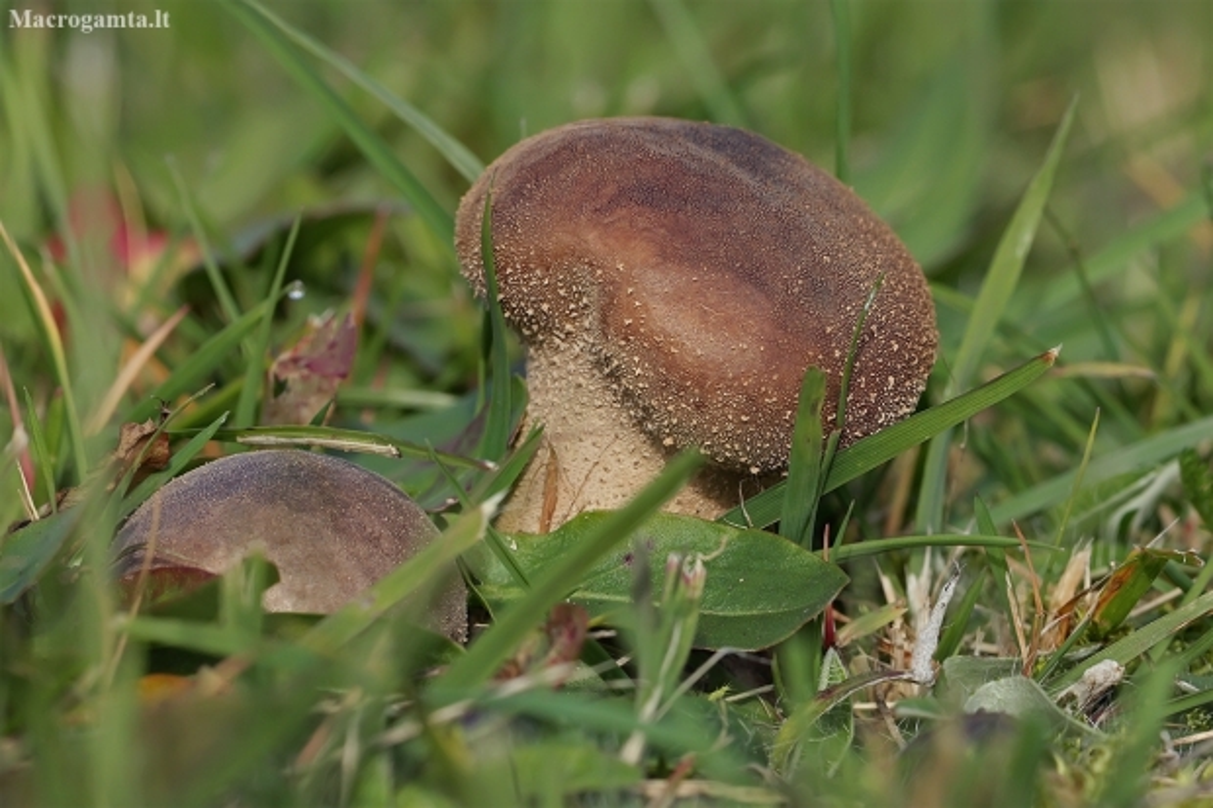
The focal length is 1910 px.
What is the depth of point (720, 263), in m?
0.162
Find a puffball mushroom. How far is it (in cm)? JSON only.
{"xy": [687, 306], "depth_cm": 16.0}
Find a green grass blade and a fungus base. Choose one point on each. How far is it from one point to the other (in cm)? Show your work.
Green grass blade: pixel (988, 317), depth ≈ 19.8 cm
Fungus base: pixel (595, 450), depth ≈ 17.7 cm
Gap across the image ≈ 4.3 cm
Depth gap = 19.8 - 17.7 = 2.1 cm
Straight-line distance = √(gap across the image² + depth gap²) = √(4.3² + 2.1²) = 4.8 cm
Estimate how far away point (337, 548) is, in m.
0.151
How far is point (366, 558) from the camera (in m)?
0.152
